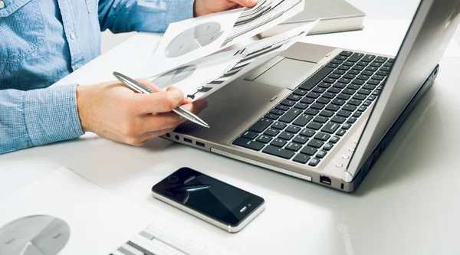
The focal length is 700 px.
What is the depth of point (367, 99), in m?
0.884
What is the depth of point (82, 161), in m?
0.829
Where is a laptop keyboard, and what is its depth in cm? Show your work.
Location: (320, 110)
Edge pixels: (261, 152), (392, 58)
Size in pixels = √((392 - 261)² + (152 - 58)²) = 161 px
Actual size ≈ 19.6 cm
Distance = focal length × actual size / size in pixels = 700 × 19.6 / 161 = 85.2 cm
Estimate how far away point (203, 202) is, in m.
0.730
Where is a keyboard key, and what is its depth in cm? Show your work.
Location: (316, 78)
Edge pixels: (300, 89), (334, 67)
Size in pixels = √((334 - 300)² + (89 - 67)²) = 40 px
Actual size ≈ 5.4 cm
Distance = focal length × actual size / size in pixels = 700 × 5.4 / 40 = 94.5 cm
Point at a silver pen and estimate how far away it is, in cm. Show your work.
Location: (148, 90)
Edge pixels: (113, 73), (208, 127)
Size in pixels = √((208 - 113)² + (127 - 73)²) = 109 px
Actual size ≈ 13.2 cm
Distance = focal length × actual size / size in pixels = 700 × 13.2 / 109 = 84.8 cm
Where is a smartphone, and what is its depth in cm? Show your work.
Location: (209, 199)
Edge pixels: (157, 183), (257, 214)
Size in pixels = √((257 - 157)² + (214 - 183)²) = 105 px
Actual size ≈ 11.1 cm
Distance = focal length × actual size / size in pixels = 700 × 11.1 / 105 = 74.0 cm
